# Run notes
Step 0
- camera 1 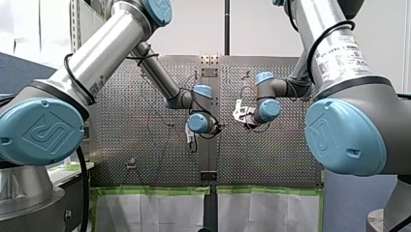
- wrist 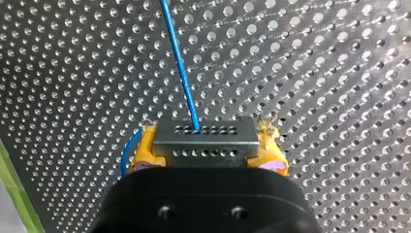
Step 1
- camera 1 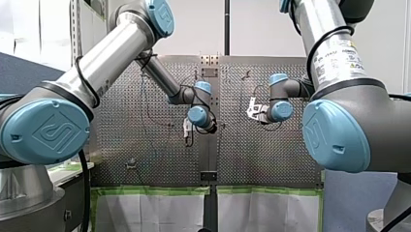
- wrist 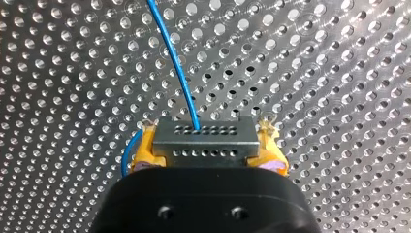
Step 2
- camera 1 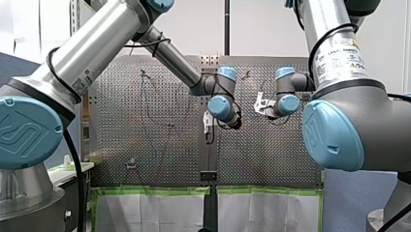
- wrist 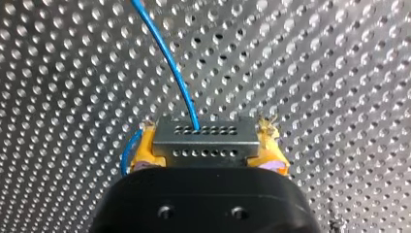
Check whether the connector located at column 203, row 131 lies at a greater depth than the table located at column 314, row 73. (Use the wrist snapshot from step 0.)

No

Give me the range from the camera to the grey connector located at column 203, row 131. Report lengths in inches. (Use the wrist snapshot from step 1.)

5.1

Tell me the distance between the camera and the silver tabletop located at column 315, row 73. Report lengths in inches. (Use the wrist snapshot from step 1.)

10.0

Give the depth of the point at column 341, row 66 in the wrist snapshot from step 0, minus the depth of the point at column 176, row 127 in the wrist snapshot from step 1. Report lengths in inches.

5.7

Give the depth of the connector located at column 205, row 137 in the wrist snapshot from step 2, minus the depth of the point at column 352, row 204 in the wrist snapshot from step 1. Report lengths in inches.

-7.6

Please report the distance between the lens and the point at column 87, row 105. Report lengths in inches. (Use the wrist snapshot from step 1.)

11.9

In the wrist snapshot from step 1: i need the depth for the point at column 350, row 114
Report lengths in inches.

10.6

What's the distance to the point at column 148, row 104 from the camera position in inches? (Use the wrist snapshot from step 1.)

11.4

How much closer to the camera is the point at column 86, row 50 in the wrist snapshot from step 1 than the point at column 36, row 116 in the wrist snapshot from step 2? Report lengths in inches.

2.0

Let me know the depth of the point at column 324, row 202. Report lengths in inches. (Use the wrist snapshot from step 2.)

13.6

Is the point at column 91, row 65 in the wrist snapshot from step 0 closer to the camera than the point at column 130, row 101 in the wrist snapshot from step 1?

No

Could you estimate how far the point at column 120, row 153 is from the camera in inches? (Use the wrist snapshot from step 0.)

15.9

